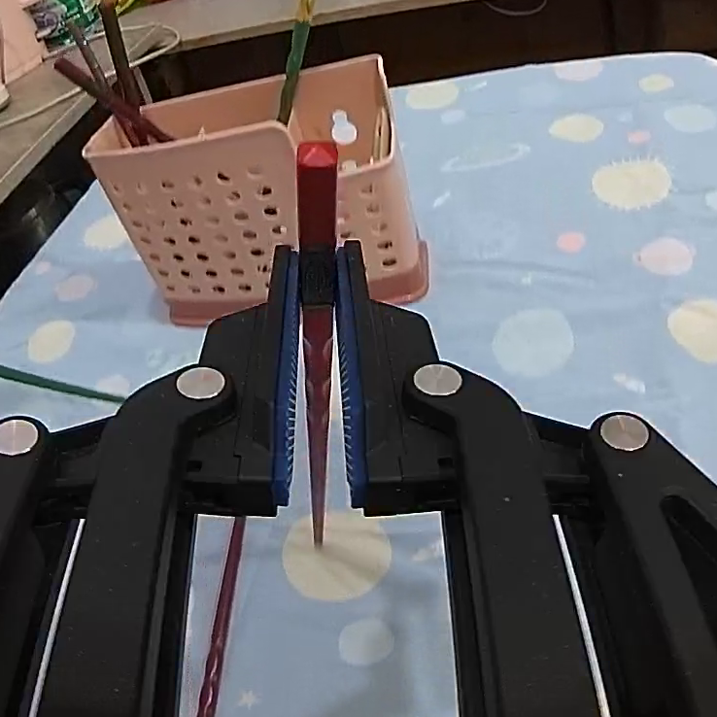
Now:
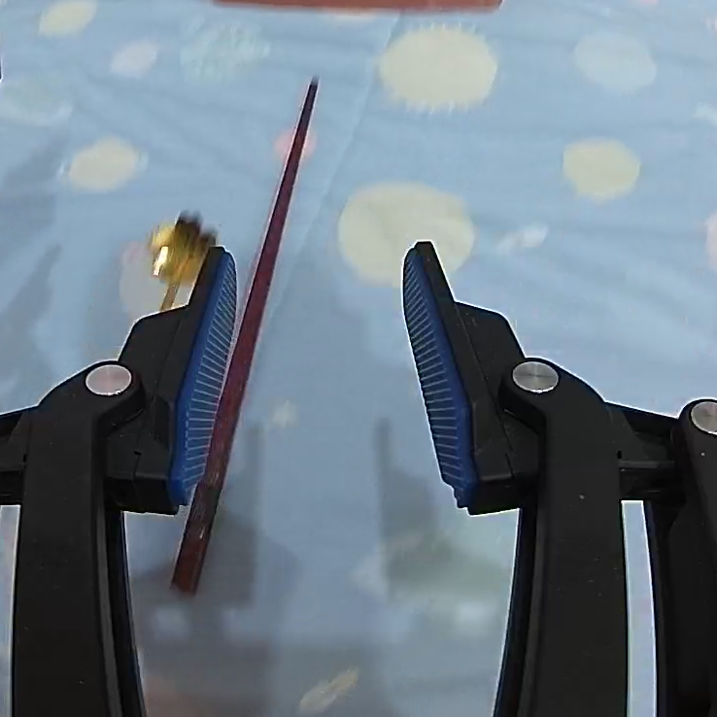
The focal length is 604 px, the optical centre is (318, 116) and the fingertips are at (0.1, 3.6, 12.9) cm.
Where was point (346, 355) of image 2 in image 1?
[302, 652]
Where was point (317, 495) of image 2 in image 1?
out of view
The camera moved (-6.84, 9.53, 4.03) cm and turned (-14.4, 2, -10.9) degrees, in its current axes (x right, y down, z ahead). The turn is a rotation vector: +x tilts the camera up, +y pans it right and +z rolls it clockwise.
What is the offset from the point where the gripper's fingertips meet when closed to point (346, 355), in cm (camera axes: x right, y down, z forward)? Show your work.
In image 1: (302, 652)
Lens distortion: too large to triangulate
Depth ~ 19.7 cm
Right of the camera ~ 1.0 cm
Down from the camera ~ 8.3 cm
Offset = (right, down, depth) - fingertips = (1.0, 8.3, 19.7) - (0.1, 3.6, 12.9) = (0.9, 4.7, 6.8) cm
Would closing now pinch that exact spot? no
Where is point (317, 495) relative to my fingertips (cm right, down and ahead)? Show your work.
In image 1: out of view, so can't triangulate
Depth ~ 15.9 cm
Right of the camera ~ 0.0 cm
Down from the camera ~ 11.7 cm
Offset = (right, down, depth) - fingertips = (0.0, 11.7, 15.9) - (0.1, 3.6, 12.9) = (-0.1, 8.1, 3.0) cm
Would closing now pinch that exact spot? no
